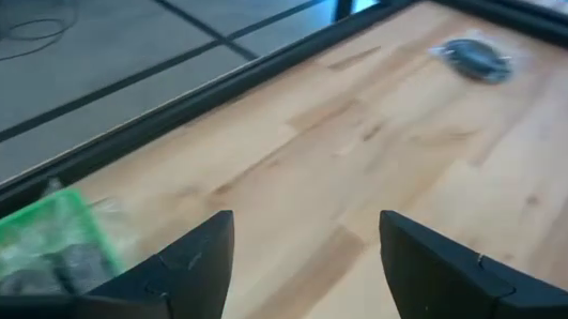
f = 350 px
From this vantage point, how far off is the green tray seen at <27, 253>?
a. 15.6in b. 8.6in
b
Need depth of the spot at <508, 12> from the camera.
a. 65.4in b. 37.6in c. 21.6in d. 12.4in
c
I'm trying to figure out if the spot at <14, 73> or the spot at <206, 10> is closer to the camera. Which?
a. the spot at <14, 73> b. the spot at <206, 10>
a
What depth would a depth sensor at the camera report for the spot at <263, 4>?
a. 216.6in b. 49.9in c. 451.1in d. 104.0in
d
